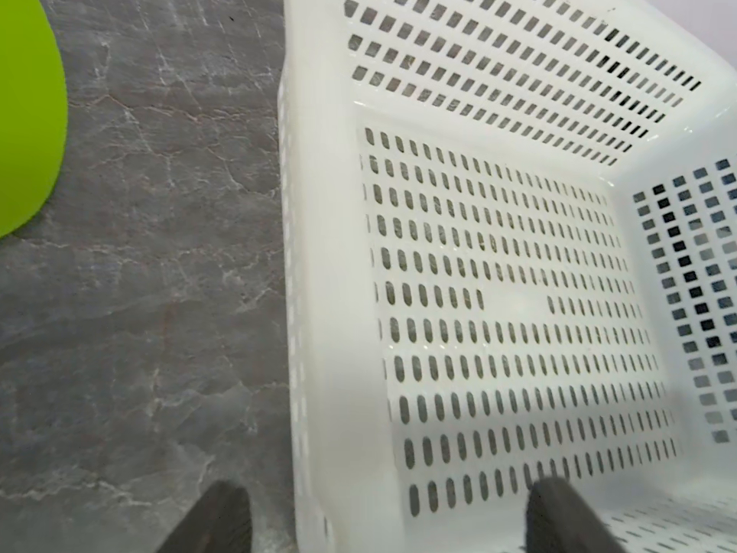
What is the depth gap between the gripper fingertips and the white perforated basket at pixel (570, 298), along the approach direction only in inches? 7.5
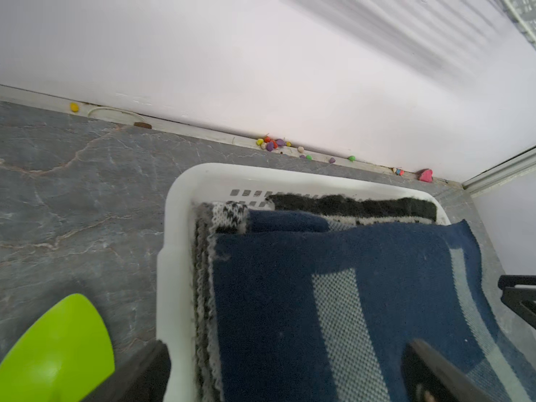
What is the depth gap between the gripper fingertips and the basket at pixel (211, 182), along the approach direction only in inches? 4.2
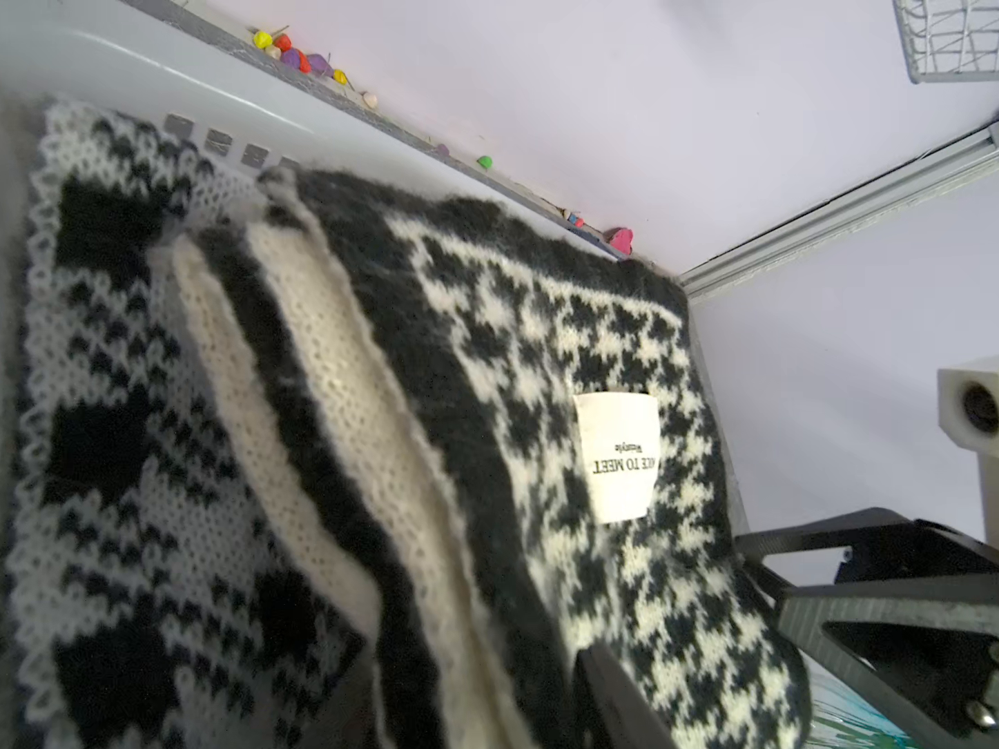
What is the depth gap between the gripper fingertips and the basket at pixel (165, 79), along the approach direction only in inches? 3.0
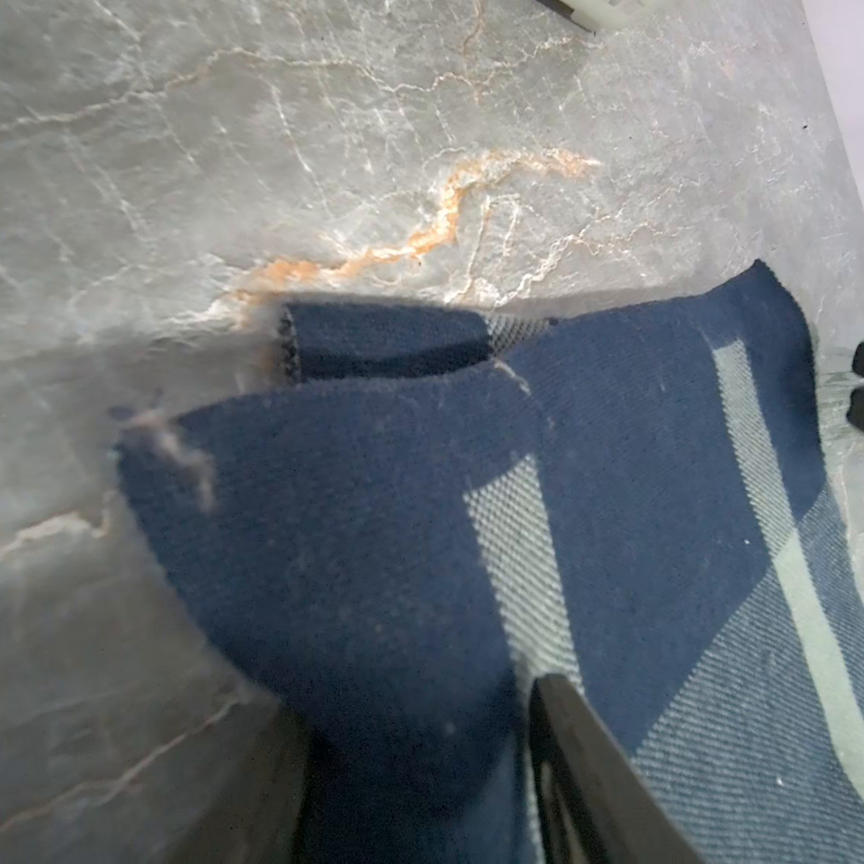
What is the depth gap between the gripper fingertips and the navy striped cloth at pixel (612, 535), along the approach direction only in inches? 2.0
